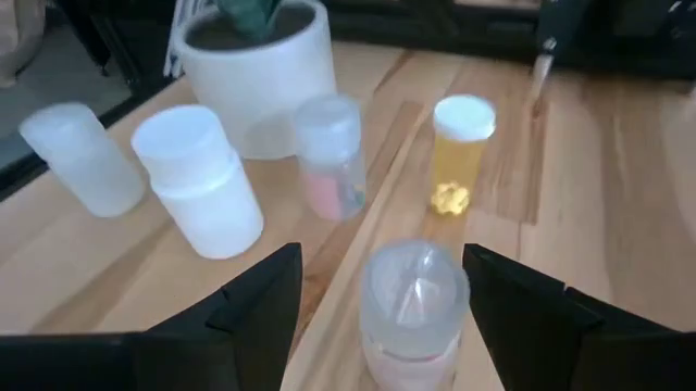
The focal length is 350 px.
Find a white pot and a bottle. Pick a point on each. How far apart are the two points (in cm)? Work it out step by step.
White pot: pixel (252, 82), depth: about 19.4 cm
Bottle: pixel (61, 130), depth: about 17.3 cm
Gap across the image: about 9.5 cm
Depth gap = 19.4 - 17.3 = 2.1 cm
Total distance = sqrt(gap across the image^2 + depth gap^2) = sqrt(9.5^2 + 2.1^2) = 9.7 cm
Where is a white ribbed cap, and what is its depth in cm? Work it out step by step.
Position in the image: (187, 155)
Edge pixels: (146, 167), (222, 129)
Size in the image = sqrt((222 - 146)^2 + (167 - 129)^2) = 85 px
Real size: about 3.4 cm
Depth = focal length * real size / size in the image = 350 * 3.4 / 85 = 14.0 cm
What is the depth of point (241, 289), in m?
0.07
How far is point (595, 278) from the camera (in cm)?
16.0
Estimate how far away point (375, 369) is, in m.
0.13
